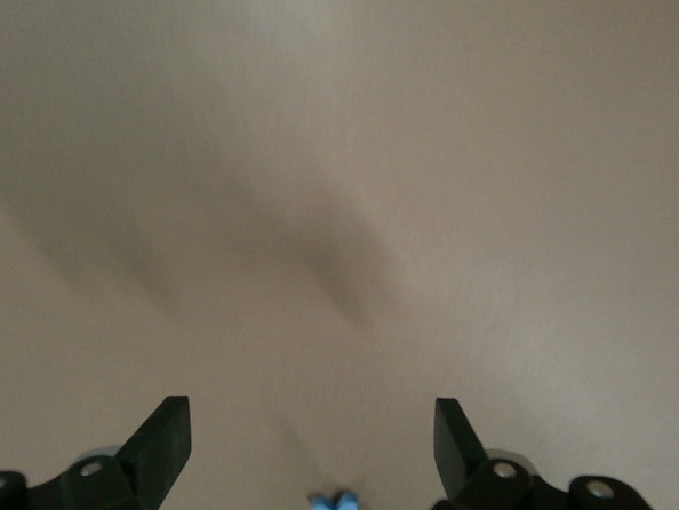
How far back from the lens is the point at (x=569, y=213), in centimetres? Close to 20.9 centimetres.
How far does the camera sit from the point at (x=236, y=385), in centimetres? It's roughly 22.8 centimetres from the lens.
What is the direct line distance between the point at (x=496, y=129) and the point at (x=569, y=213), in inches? It comes to 2.1 inches.
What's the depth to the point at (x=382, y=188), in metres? About 0.211 metres.
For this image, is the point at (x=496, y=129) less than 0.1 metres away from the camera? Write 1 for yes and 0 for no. 0
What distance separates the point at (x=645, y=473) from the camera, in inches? Maybe 8.9 inches.
